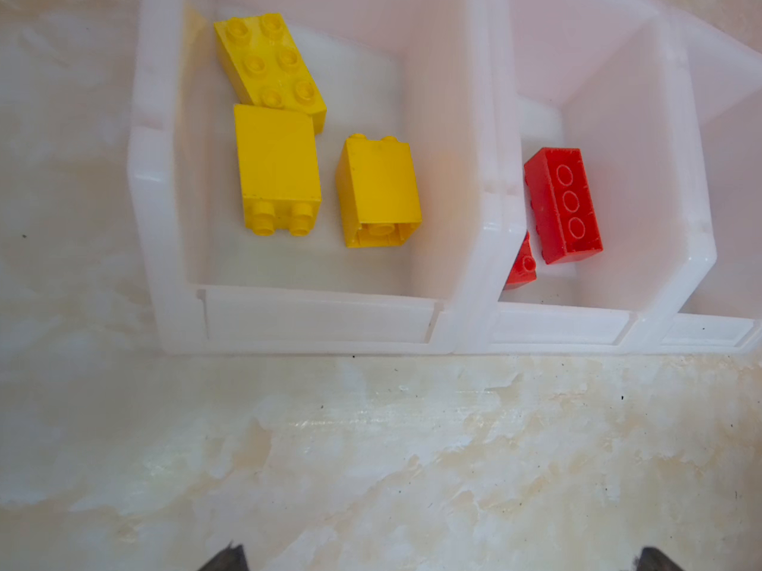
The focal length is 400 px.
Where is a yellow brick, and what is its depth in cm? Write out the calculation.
Pixel: (260, 55)
Endpoints: (237, 93), (303, 60)
Size in pixels = sqrt((303 - 237)**2 + (93 - 60)**2) = 74 px
Actual size ~ 3.4 cm
Depth = focal length * actual size / size in pixels = 400 * 3.4 / 74 = 18.4 cm
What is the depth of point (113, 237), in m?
0.171
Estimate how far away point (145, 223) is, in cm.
11.8
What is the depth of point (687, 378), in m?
0.309
